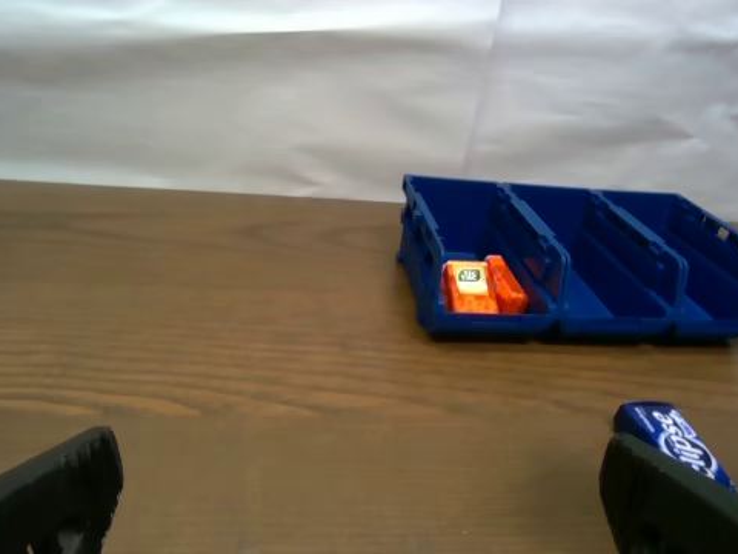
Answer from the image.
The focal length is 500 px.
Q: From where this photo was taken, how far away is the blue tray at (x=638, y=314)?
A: Approximately 426 mm.
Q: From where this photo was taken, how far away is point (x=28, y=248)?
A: Approximately 438 mm.
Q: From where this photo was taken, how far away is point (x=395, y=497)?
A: Approximately 277 mm.
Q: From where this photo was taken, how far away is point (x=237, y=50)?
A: Approximately 509 mm.
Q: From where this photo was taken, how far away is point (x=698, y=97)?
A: Approximately 598 mm.
